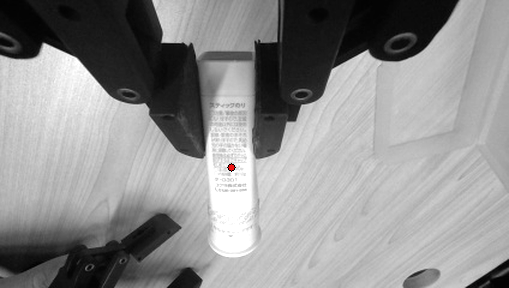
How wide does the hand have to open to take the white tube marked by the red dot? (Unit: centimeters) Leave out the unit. 1.9
